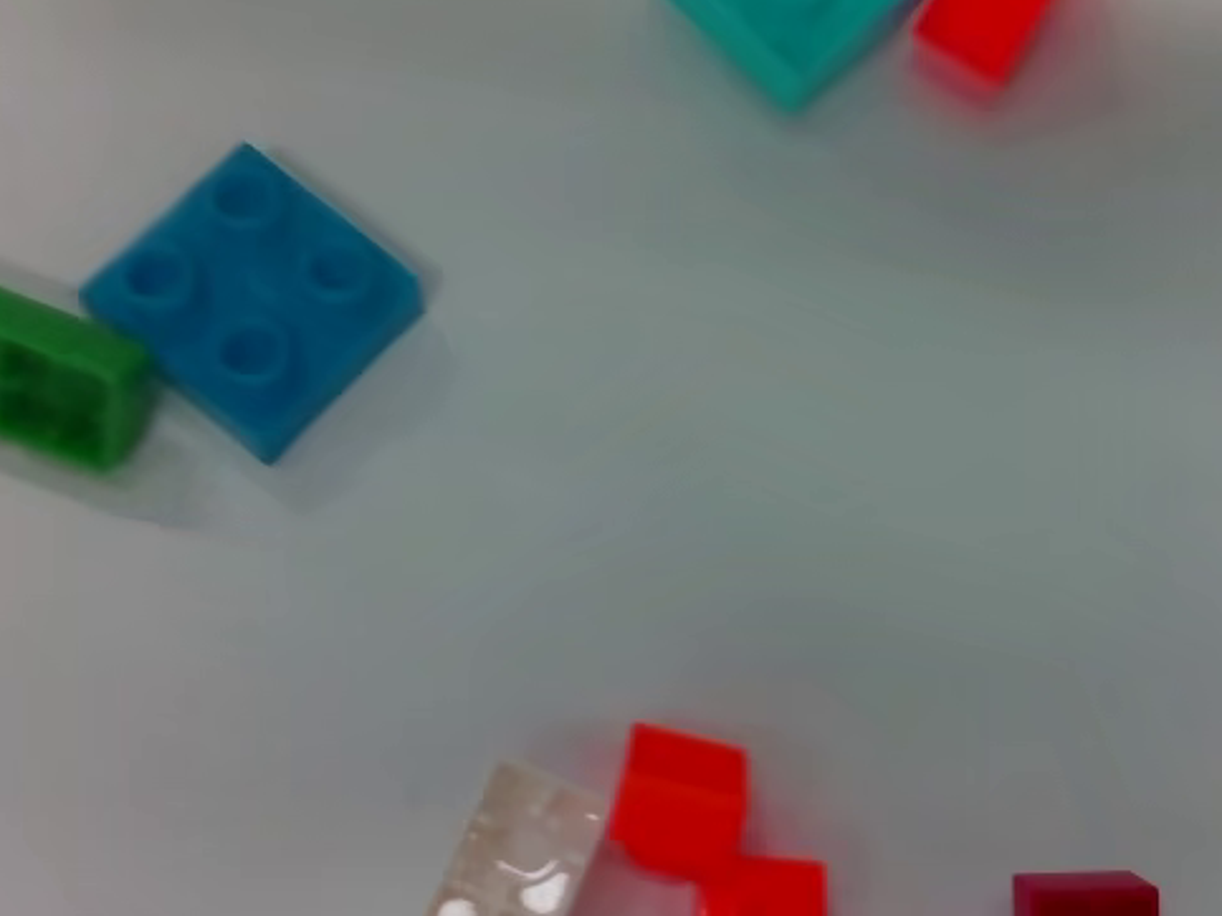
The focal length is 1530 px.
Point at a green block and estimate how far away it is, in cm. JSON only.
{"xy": [8, 363], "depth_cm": 19.0}
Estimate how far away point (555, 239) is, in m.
0.220
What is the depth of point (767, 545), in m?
0.209
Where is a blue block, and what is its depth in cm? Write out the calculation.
Position in the image: (261, 304)
Opposite edges: (170, 214), (345, 386)
Apparent size = √((345 − 170)² + (386 − 214)²) = 245 px
True size ≈ 3.2 cm
Depth = focal length × true size ÷ apparent size = 1530 × 3.2 ÷ 245 = 20.0 cm
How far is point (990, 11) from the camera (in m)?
0.229
